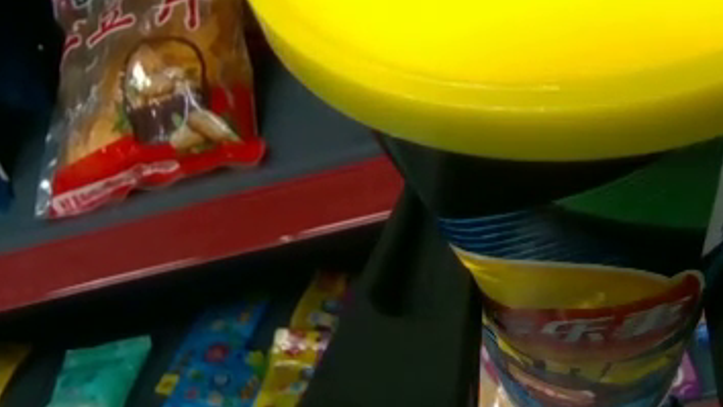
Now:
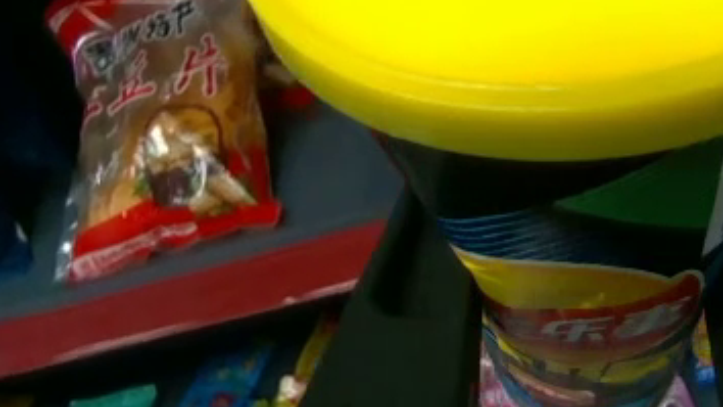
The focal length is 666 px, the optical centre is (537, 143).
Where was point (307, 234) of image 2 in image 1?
[292, 171]
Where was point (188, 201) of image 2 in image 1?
[170, 137]
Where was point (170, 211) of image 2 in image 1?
[151, 148]
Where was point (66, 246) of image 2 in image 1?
[45, 183]
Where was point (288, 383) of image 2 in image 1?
[283, 336]
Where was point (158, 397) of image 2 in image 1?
[153, 348]
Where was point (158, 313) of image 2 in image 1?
[139, 253]
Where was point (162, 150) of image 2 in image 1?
[143, 84]
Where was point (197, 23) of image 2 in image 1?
out of view
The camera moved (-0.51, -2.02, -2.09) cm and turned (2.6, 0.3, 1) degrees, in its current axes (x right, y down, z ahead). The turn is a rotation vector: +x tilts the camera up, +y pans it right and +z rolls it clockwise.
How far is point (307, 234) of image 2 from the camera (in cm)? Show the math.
Match in image 1: (292, 171)
Lens distortion: small
Without the rotation = (292, 171) rotated by (-2.6, -0.3, -1) degrees = (288, 206)
Parallax in y = 206 − 234 = -28 px
Pixels from centre = 206 − 143 = 63 px
Depth = (focal length × move down − pixels from centre × move ahead) / parallax = (666 × (-2.02) − 63 × (-2.09)) / (-28) = (-1345.32 − (-131.67)) / (-28) = -1213.65 / (-28) = 43.3 cm
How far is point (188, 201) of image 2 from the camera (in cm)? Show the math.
Match in image 1: (170, 137)
Lens distortion: small
Without the rotation = (170, 137) rotated by (-2.6, -0.3, -1) degrees = (165, 174)
Parallax in y = 174 − 201 = -27 px
Pixels from centre = 174 − 143 = 31 px
Depth = (focal length × move down − pixels from centre × move ahead) / parallax = (666 × (-2.02) − 31 × (-2.09)) / (-27) = (-1345.32 − (-64.79)) / (-27) = -1280.53 / (-27) = 47.4 cm
